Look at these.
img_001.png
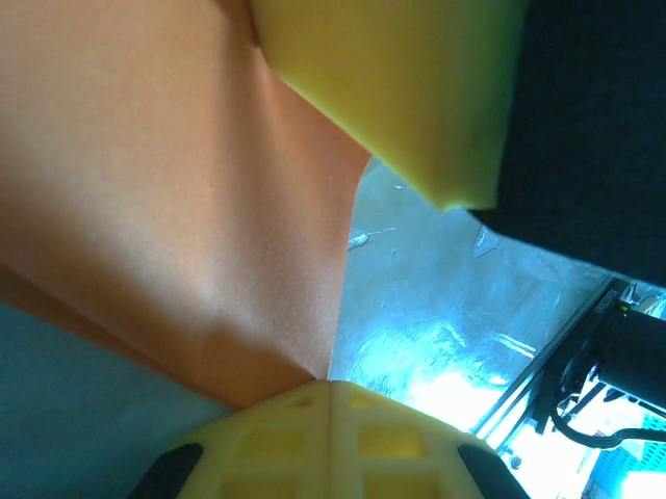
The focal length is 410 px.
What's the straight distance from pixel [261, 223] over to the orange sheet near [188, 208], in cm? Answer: approx. 1.3 cm
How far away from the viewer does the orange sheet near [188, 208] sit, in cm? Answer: approx. 5.6 cm
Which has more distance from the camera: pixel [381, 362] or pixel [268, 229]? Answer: pixel [381, 362]
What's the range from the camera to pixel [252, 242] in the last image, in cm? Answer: approx. 6.6 cm
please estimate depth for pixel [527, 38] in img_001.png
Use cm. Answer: approx. 2.9 cm
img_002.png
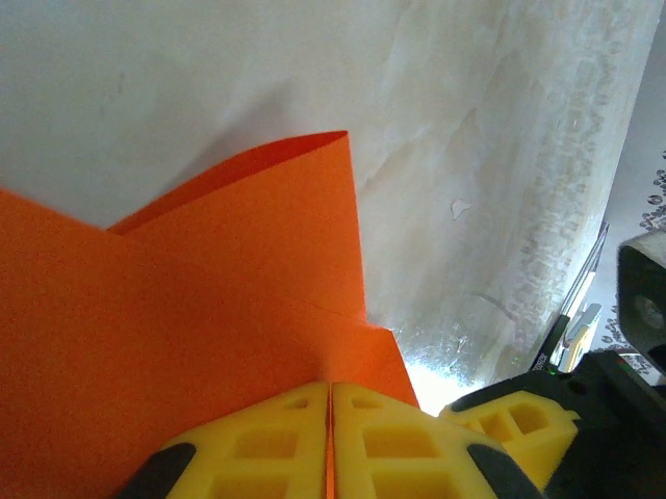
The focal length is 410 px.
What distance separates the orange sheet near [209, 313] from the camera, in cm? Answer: approx. 6.3 cm
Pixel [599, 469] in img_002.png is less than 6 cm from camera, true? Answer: no
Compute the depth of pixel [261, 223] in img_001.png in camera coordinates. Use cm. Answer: approx. 6.6 cm
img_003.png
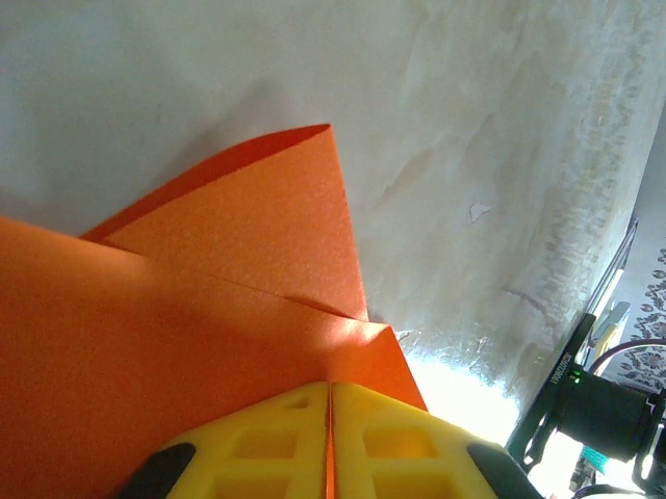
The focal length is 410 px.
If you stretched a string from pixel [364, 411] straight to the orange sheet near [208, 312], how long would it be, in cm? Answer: approx. 3.4 cm
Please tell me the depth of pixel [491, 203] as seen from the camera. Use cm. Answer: approx. 14.3 cm
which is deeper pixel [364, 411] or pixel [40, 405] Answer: pixel [364, 411]
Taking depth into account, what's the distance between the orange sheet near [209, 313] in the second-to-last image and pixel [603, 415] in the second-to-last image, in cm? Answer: approx. 14.0 cm
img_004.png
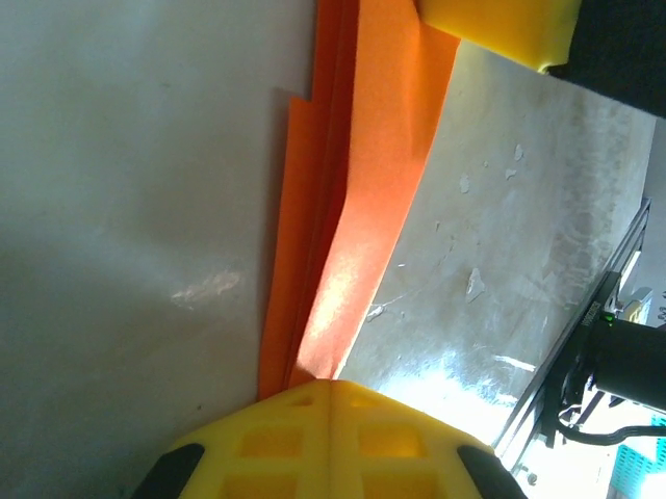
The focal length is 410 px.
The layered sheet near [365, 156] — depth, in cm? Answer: approx. 8.7 cm
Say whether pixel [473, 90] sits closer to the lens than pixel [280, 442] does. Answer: no
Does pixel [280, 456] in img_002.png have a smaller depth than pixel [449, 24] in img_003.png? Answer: yes
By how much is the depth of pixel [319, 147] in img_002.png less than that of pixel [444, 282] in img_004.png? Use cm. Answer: 6.6 cm
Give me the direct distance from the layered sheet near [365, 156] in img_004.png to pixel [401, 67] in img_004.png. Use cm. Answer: approx. 2.3 cm
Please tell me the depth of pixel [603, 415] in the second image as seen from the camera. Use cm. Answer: approx. 13.5 cm
